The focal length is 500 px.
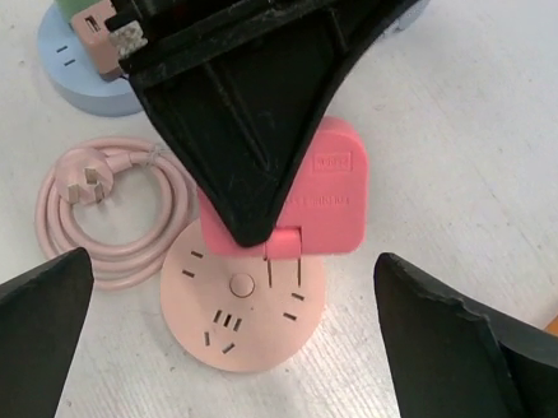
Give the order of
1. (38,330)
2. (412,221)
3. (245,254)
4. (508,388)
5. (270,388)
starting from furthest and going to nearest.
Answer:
(412,221), (270,388), (245,254), (38,330), (508,388)

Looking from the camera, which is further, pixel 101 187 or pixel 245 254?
pixel 101 187

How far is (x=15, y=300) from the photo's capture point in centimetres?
10.1

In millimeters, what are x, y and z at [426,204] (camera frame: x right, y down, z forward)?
(102, -3, 353)

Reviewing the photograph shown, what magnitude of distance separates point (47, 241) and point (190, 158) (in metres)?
0.206

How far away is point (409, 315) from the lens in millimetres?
120

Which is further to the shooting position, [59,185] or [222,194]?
[59,185]

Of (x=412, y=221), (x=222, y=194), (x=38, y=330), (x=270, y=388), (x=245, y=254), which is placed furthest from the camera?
(x=412, y=221)

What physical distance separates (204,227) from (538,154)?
0.282 m

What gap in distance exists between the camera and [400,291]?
0.127m

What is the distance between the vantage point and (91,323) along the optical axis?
31.5cm

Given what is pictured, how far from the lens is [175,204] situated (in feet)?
1.101

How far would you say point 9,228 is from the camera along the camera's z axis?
33.0cm

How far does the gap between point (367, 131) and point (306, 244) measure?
0.190 metres

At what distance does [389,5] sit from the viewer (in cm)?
14.2

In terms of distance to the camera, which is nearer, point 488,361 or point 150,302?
point 488,361

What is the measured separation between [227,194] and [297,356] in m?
0.174

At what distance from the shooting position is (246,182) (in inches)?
6.90

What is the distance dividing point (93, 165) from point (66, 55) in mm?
87

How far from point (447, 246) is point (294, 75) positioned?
0.228 m

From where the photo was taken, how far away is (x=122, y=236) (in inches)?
13.09

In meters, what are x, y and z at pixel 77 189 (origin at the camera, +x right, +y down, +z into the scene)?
(-0.131, -0.013, 0.316)

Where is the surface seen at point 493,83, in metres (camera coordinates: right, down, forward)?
(0.162, -0.095, 0.384)
